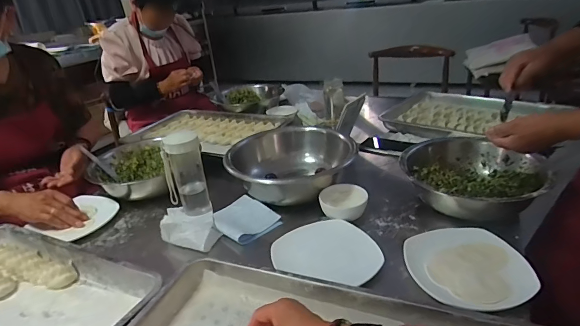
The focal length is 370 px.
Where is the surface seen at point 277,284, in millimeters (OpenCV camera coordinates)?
(-21, 195, 598)

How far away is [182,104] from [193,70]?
0.671 feet

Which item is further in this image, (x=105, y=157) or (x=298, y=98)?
(x=298, y=98)

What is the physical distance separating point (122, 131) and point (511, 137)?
5.721 ft

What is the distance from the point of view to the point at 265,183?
85.3 centimetres

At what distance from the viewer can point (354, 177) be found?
1091 millimetres

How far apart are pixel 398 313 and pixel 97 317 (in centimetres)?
47.5

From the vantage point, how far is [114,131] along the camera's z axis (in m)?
1.892

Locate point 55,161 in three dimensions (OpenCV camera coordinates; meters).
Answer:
(-0.707, -0.005, 1.124)

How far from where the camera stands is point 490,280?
0.591 m

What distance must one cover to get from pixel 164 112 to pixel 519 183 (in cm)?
150.6

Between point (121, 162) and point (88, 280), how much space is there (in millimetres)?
458

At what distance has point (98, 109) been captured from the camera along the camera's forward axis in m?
2.534

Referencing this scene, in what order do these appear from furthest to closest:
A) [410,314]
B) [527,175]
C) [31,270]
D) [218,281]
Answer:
[527,175] → [31,270] → [218,281] → [410,314]

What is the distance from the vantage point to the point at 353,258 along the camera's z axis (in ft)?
2.249

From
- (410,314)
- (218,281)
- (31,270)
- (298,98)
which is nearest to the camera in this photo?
(410,314)

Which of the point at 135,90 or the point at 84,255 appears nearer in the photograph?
the point at 84,255

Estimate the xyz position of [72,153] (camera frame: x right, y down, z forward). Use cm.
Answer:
(-60.9, -2.7, 104.7)

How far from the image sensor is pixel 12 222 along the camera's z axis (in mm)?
845

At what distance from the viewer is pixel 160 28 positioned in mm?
1581

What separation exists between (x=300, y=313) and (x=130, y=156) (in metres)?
0.817

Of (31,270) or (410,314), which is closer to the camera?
(410,314)

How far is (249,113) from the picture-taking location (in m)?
1.455
